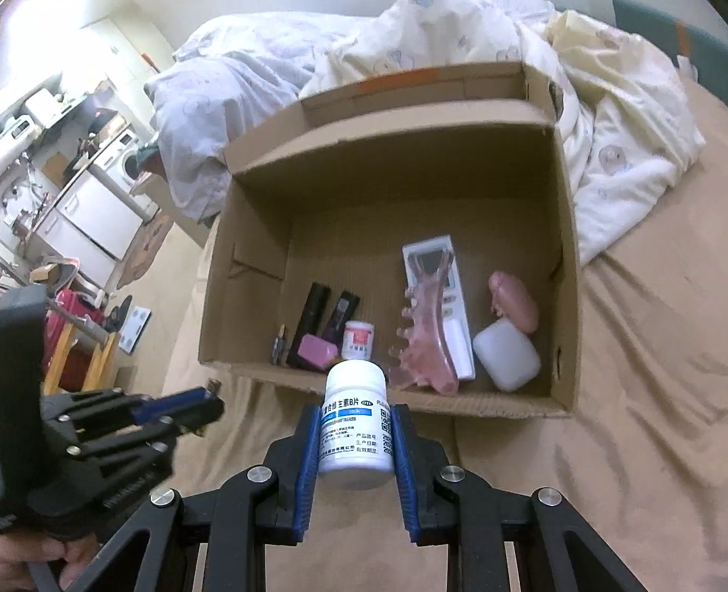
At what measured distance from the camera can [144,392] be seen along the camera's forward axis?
1120mm

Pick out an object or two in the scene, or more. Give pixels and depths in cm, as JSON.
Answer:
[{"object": "white pill bottle", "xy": [357, 425], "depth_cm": 10.0}]

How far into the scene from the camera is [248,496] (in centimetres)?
6.3

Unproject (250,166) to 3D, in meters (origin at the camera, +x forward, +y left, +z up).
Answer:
(0.270, 0.104, 0.124)

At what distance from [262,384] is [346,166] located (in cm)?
23.0

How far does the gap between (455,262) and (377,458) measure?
199 mm

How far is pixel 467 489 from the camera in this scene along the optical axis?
67mm

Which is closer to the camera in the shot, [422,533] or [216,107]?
[422,533]

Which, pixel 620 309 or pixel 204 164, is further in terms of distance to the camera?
pixel 204 164

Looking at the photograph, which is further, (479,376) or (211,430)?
(211,430)

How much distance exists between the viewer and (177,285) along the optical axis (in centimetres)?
144.8

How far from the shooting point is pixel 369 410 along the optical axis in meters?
0.107

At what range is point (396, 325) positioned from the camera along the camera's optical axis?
0.286 meters

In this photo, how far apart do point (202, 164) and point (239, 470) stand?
0.510 m

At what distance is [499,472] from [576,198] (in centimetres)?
27.4

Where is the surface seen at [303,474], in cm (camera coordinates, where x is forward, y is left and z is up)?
(7.7, 1.6, -4.8)

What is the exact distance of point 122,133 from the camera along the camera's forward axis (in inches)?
81.41

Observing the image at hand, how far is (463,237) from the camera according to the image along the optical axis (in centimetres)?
27.9
